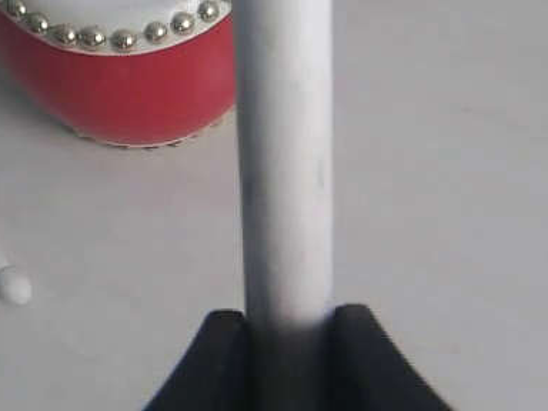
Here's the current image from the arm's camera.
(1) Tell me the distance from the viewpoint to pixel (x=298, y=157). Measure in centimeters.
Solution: 9.6 centimeters
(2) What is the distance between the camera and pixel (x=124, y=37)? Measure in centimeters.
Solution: 27.7 centimeters
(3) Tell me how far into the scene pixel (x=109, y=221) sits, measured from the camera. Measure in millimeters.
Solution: 353 millimeters
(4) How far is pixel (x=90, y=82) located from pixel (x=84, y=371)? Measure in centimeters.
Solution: 13.2 centimeters
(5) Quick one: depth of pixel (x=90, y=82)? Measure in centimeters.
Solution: 29.3 centimeters
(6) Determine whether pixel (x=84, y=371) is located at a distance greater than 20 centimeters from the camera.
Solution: yes
